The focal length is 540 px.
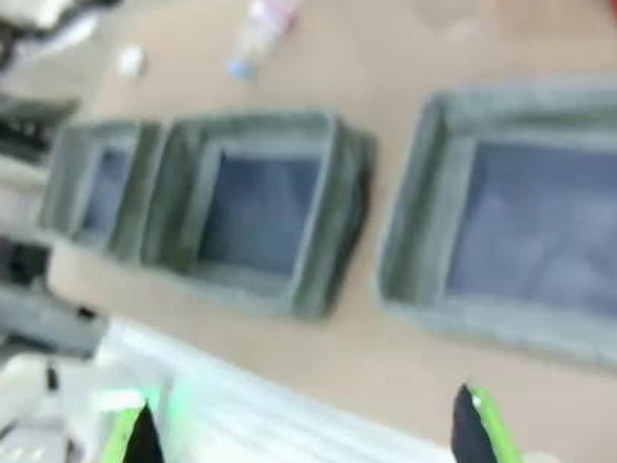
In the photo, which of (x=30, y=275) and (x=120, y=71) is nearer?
(x=120, y=71)

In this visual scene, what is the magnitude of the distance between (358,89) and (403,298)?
0.272 meters

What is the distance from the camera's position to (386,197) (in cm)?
57.8

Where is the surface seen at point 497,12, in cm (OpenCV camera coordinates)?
(21.0, -24.4, 54.5)

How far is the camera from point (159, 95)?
2.995 feet

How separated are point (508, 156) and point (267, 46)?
15.90 inches

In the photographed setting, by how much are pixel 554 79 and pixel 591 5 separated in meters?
0.099

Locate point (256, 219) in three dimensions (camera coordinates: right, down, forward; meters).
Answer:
(-0.065, -0.015, 0.683)

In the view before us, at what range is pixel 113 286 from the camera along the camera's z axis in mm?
862

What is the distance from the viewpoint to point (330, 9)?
703mm

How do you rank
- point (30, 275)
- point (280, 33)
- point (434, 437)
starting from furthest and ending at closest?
point (30, 275), point (280, 33), point (434, 437)

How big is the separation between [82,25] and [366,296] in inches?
60.50

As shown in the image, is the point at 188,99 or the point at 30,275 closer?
the point at 188,99

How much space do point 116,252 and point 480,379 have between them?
0.538 meters

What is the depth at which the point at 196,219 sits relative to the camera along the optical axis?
746mm

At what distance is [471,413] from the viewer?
0.125 metres

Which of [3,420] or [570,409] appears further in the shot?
[3,420]

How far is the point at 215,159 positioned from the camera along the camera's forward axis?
2.454 feet

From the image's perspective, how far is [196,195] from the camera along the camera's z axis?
0.751 m

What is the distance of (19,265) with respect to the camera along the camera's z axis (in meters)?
2.582

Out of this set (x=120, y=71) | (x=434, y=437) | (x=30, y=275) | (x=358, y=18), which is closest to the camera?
(x=434, y=437)

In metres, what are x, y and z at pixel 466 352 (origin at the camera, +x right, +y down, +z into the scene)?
(0.148, 0.111, 0.481)

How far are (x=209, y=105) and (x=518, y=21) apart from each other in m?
0.476
